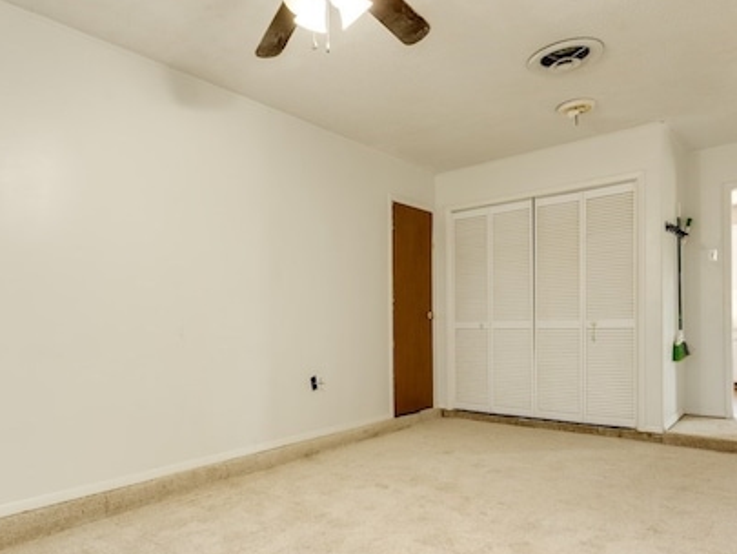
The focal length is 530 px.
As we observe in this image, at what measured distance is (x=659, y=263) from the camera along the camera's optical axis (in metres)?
4.35

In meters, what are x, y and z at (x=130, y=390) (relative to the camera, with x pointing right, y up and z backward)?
(-1.27, -0.61, -2.61)

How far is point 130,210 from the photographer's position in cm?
273

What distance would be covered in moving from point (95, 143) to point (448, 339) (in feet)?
12.0

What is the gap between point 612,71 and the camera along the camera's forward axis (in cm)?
350

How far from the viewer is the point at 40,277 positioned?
7.58 ft

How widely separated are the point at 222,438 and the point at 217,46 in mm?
2222

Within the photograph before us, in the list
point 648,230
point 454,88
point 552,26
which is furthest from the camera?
point 648,230

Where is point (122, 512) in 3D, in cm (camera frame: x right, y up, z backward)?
(-124, -119, -242)

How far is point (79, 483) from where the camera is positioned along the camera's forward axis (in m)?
2.33

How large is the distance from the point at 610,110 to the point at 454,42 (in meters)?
1.65

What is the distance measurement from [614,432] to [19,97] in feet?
15.0

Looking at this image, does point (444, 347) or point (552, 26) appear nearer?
point (552, 26)

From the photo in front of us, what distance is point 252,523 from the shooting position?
2.32 meters

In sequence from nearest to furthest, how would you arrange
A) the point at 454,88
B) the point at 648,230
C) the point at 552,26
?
the point at 552,26 → the point at 454,88 → the point at 648,230

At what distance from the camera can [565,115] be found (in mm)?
4129

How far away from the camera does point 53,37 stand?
2.50 m

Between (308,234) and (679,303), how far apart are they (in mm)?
3354

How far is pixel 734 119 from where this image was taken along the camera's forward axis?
4.42 metres

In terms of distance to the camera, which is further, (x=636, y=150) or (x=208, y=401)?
(x=636, y=150)

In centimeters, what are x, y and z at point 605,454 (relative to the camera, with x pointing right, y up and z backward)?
(161, -125, -379)

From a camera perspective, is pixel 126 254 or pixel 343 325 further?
pixel 343 325

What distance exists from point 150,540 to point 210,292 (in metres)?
1.46
